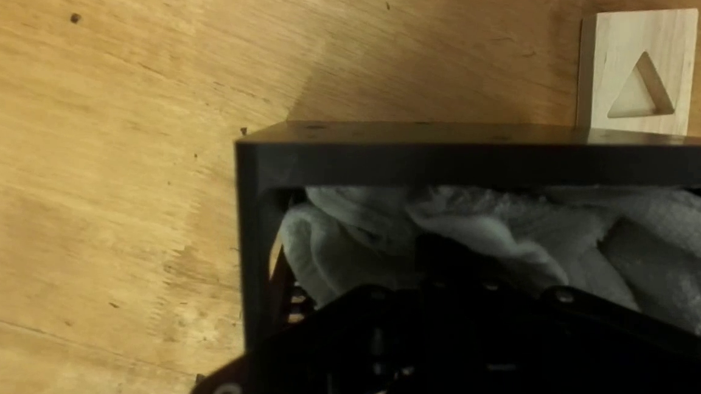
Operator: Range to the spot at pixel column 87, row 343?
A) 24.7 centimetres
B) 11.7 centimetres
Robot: A
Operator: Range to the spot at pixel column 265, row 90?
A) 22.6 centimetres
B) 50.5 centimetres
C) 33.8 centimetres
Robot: A
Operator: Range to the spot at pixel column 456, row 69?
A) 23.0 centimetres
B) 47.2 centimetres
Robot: A
